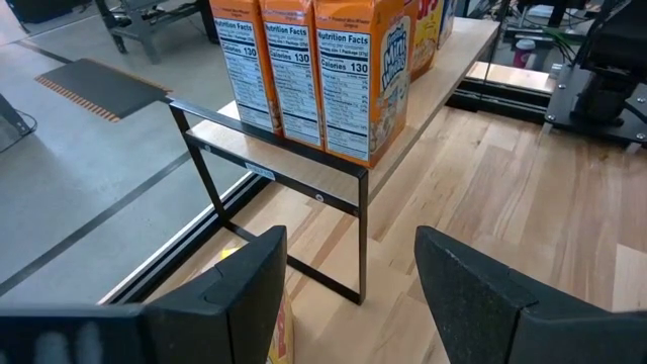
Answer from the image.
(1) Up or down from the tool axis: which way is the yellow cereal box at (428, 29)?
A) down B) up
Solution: B)
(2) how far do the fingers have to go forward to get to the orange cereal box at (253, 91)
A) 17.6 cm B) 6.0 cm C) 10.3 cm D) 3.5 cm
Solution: A)
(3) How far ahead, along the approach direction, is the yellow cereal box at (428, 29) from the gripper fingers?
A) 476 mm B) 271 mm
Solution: B)
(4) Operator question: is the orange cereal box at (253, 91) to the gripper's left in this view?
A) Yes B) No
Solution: A)
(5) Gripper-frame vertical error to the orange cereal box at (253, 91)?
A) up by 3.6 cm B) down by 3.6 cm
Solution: A)
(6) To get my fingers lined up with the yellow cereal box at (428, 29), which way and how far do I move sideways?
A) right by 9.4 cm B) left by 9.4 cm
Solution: A)
